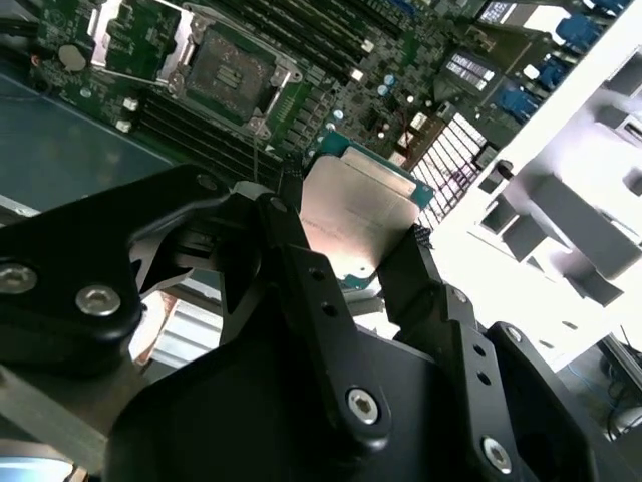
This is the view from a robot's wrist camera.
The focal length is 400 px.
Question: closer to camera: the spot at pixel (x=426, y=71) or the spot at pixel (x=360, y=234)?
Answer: spot at pixel (x=360, y=234)

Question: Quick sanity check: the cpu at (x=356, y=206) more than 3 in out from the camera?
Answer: yes

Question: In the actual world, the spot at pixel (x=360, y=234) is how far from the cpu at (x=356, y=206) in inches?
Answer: 0.5

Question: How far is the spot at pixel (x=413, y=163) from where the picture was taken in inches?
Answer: 12.8

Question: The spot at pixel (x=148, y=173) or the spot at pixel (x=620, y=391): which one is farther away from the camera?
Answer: spot at pixel (x=620, y=391)

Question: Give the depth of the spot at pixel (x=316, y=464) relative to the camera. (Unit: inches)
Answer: 2.3

